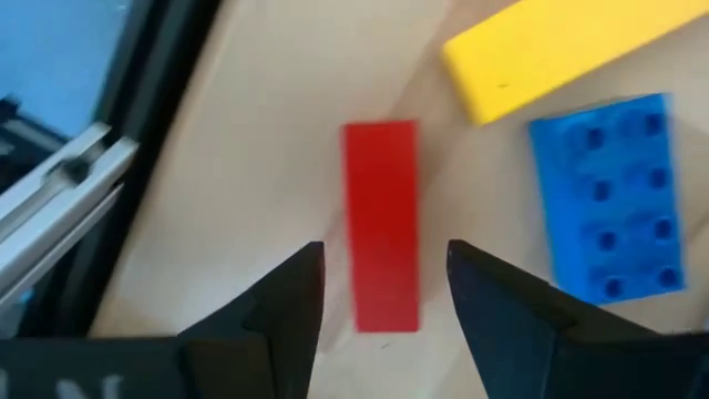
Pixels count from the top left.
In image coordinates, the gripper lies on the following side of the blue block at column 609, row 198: left.
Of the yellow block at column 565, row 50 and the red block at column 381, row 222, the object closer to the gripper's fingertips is the red block.
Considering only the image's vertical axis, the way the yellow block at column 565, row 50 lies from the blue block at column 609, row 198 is up.
